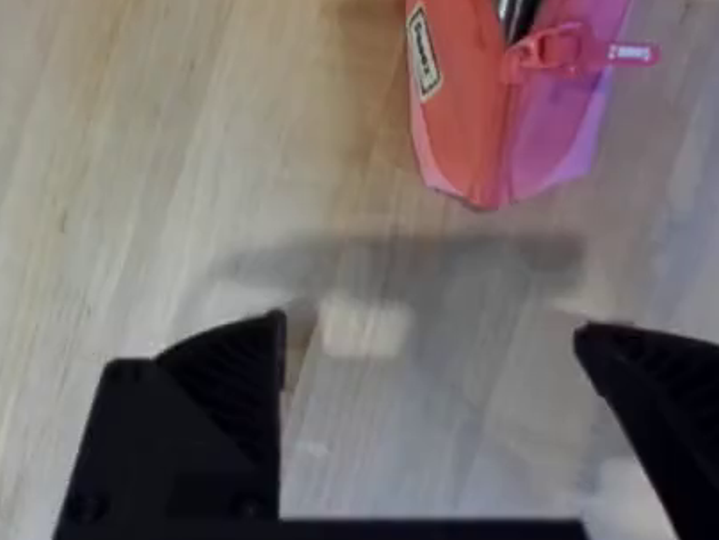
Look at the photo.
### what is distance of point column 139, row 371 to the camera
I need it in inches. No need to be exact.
Its depth is about 6 in.

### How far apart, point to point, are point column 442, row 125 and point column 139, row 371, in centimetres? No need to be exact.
It's about 18 cm.

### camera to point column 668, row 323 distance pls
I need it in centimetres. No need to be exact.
31 cm from the camera.

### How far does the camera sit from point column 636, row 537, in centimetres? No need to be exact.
31 cm or so.

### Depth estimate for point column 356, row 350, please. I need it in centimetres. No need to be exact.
Approximately 32 cm.

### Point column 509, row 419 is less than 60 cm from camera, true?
Yes

